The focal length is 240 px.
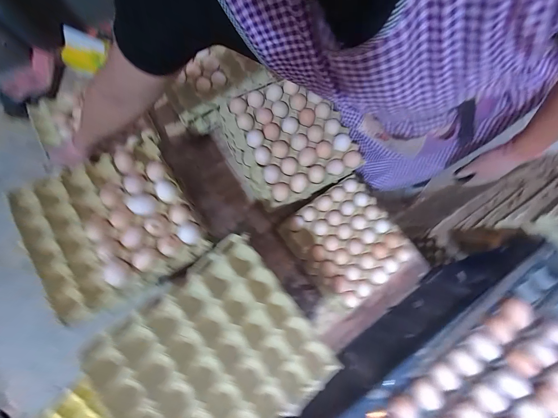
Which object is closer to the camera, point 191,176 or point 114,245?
point 114,245

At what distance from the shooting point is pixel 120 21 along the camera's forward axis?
1.066 feet

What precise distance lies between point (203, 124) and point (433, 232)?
2.928 feet

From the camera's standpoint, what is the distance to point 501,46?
18.9 cm

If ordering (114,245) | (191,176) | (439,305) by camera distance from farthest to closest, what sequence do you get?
(191,176) > (439,305) > (114,245)

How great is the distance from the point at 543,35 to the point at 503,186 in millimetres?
915

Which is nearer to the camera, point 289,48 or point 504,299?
point 289,48

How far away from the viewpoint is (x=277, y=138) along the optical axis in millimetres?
596

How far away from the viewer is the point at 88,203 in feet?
1.71

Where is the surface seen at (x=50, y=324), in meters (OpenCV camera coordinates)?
(-0.830, 0.420, 0.856)

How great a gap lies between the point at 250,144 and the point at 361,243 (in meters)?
0.40

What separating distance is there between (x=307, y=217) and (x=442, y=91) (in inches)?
17.31

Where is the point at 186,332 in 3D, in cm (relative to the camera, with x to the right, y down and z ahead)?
(-15.3, 20.5, 39.0)

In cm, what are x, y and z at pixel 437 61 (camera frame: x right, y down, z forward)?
(14.2, -13.2, 21.1)

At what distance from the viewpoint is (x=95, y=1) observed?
0.66 meters

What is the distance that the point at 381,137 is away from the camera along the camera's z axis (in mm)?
532

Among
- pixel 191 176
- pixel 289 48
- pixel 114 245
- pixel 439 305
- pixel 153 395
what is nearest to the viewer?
pixel 289 48

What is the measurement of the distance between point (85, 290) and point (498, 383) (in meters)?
0.83

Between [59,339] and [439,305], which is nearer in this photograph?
[439,305]

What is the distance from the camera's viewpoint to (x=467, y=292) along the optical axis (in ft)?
1.83

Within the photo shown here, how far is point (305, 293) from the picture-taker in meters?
0.70

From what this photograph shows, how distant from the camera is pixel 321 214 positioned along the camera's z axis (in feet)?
2.15

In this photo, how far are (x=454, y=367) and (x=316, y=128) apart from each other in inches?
22.89
